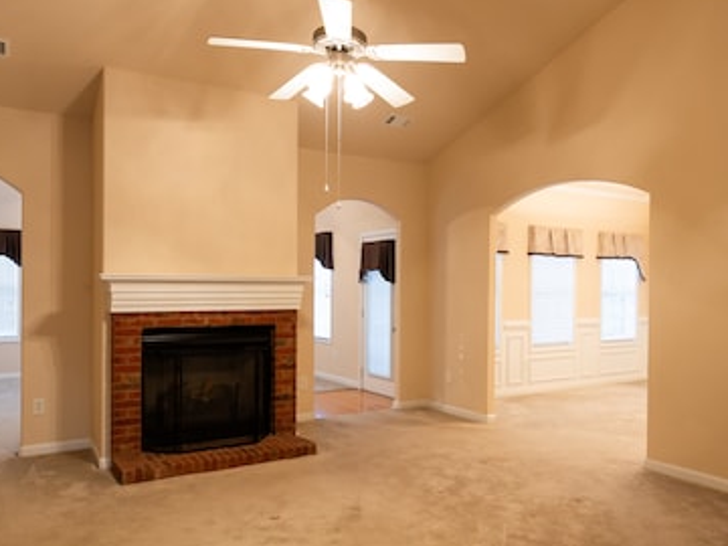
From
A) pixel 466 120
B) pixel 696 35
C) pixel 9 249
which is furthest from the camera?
pixel 9 249

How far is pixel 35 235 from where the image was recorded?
5232 millimetres

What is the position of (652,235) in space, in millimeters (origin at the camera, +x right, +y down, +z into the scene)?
(2113, -269, 4600)

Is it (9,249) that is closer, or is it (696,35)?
(696,35)

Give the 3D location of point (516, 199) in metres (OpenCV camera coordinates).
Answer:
(1.41, -0.67, 5.85)

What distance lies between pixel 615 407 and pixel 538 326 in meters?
1.53

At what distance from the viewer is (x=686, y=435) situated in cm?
429

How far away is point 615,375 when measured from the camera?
8.90 m

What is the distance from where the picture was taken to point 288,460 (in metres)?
4.93

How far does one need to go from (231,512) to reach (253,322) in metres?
1.71

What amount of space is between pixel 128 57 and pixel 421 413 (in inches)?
164

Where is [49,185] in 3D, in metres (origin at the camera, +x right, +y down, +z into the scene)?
(-2.47, -0.68, 5.31)

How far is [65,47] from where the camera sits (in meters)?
4.48

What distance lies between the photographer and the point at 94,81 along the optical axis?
491 cm

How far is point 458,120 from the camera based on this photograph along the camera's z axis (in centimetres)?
620

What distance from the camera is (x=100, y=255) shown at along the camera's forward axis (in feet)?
15.8

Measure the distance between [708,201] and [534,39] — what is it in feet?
6.12

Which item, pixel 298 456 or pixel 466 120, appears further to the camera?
pixel 466 120

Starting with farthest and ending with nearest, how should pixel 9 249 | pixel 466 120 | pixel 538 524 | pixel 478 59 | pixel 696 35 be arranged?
pixel 9 249
pixel 466 120
pixel 478 59
pixel 696 35
pixel 538 524

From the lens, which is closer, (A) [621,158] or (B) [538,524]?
(B) [538,524]

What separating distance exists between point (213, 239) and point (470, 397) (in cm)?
300

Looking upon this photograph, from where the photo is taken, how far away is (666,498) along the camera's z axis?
154 inches

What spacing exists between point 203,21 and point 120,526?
3.20m
